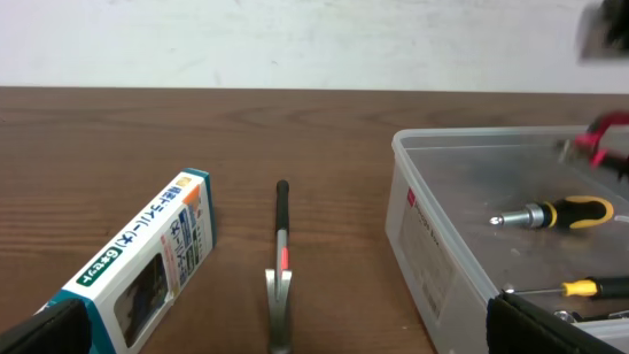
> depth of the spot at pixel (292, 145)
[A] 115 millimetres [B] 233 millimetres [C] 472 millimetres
[C]
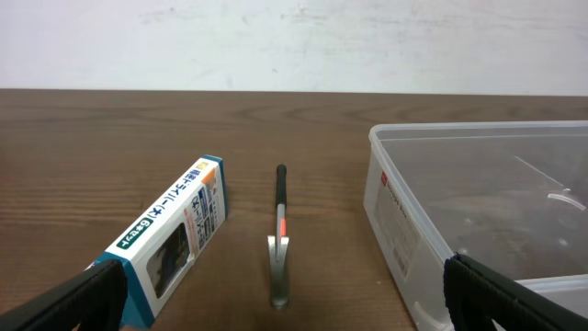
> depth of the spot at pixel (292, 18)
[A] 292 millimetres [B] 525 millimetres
[B]
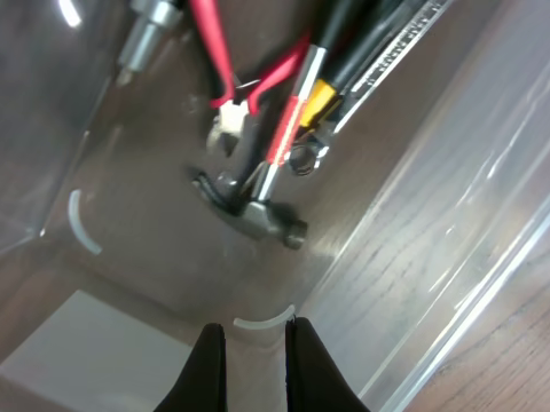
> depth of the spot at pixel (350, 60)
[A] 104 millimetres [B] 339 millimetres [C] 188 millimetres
[C]
